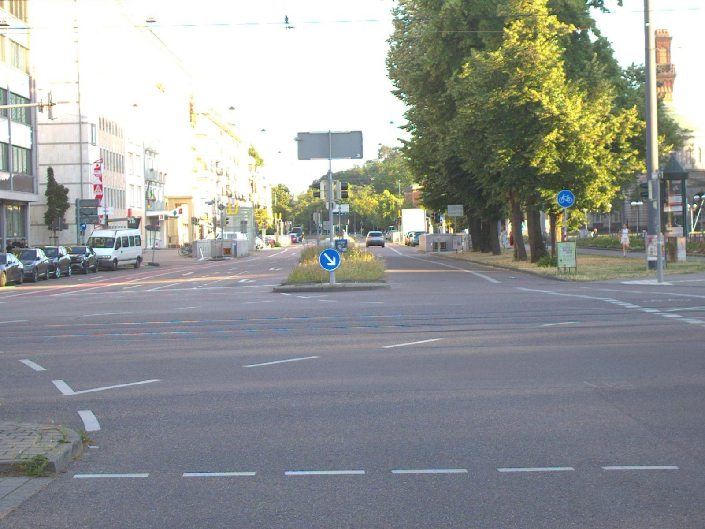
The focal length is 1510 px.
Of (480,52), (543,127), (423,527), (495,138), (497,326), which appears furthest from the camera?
(480,52)

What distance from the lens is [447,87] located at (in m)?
74.2

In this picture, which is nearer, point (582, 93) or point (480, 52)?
point (582, 93)

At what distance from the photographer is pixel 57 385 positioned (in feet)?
52.8

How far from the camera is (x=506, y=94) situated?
196 ft

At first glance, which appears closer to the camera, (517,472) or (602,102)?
(517,472)

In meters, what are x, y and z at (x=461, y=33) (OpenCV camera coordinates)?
(4.92, -10.30, 67.77)

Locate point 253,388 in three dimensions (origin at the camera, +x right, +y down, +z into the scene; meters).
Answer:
(-1.01, 1.25, 15.32)

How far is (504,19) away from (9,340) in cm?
4772

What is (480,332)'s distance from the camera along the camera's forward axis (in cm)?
2224

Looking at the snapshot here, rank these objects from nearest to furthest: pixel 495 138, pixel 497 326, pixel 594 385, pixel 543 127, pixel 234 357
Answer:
pixel 594 385
pixel 234 357
pixel 497 326
pixel 543 127
pixel 495 138

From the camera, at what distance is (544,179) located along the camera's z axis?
60739 millimetres

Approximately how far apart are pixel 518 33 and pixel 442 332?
154 feet

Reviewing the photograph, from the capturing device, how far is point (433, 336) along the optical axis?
70.8 ft

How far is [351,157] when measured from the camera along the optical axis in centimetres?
4615

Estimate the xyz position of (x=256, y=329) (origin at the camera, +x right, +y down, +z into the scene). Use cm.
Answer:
(-154, 104, 2424)

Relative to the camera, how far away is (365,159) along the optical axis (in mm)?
46161

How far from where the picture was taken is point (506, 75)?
60055mm

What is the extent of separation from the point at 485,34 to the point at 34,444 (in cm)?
5916

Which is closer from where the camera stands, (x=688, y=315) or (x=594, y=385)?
(x=594, y=385)

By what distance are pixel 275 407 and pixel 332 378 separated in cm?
253

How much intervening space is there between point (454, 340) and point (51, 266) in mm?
53804

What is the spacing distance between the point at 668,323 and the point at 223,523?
1550 cm
